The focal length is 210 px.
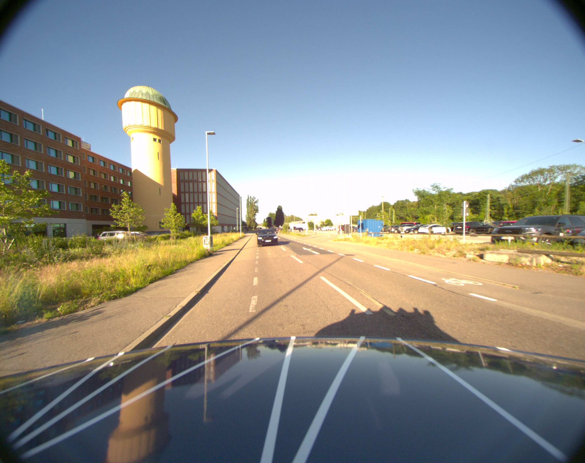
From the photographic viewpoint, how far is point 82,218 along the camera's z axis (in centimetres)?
4064

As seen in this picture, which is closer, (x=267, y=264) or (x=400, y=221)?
(x=267, y=264)

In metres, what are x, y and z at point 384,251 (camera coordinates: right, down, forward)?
(6.08, 1.19, 13.83)

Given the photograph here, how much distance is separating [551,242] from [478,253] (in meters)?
3.69

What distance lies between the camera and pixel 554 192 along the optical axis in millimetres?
77440

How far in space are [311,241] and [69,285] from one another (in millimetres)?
23604

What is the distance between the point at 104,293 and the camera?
5631mm

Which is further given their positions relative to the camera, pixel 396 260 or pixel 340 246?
pixel 340 246

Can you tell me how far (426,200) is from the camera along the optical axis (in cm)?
1386

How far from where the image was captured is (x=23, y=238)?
11.7m

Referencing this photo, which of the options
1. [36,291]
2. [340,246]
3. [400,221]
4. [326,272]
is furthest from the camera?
[400,221]

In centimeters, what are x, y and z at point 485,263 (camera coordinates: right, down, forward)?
(782, 121, 838)

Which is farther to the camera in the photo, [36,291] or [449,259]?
[449,259]

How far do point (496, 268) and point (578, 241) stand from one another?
3570 millimetres

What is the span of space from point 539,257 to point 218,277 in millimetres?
11320

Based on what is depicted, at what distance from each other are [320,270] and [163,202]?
56.4m

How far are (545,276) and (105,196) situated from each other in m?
71.9

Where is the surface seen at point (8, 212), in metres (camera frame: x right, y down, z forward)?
(-13.99, -1.03, 10.09)

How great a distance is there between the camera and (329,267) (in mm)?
8881

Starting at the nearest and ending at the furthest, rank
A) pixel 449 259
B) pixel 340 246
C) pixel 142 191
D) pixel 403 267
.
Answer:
pixel 403 267
pixel 449 259
pixel 340 246
pixel 142 191

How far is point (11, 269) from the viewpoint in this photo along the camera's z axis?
22.7ft

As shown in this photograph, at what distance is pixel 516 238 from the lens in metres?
9.79

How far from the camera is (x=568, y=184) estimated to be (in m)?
73.4
